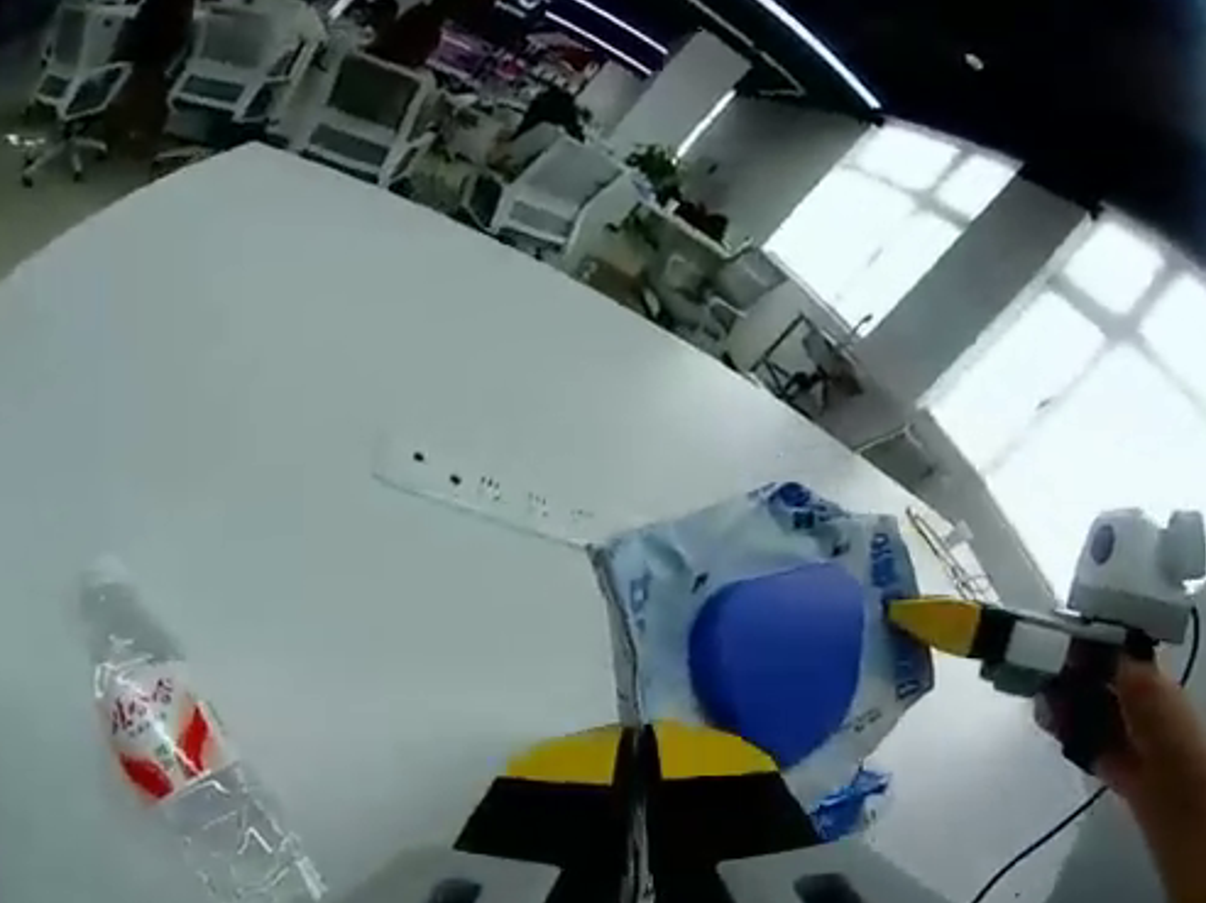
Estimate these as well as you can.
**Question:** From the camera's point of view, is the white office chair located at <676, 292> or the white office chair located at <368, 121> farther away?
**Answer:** white office chair located at <676, 292>

